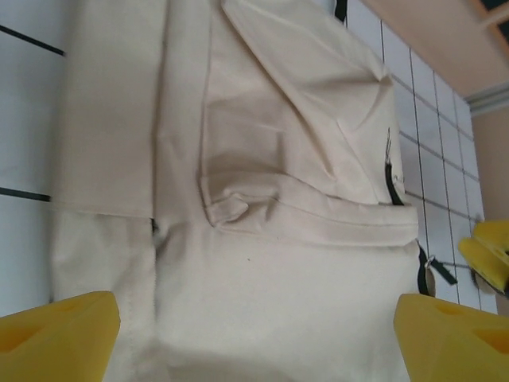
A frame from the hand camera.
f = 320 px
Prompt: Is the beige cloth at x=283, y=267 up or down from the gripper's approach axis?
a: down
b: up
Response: a

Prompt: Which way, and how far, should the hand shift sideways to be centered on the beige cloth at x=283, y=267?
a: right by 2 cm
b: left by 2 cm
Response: a

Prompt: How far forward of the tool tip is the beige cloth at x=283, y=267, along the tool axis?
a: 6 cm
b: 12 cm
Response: b

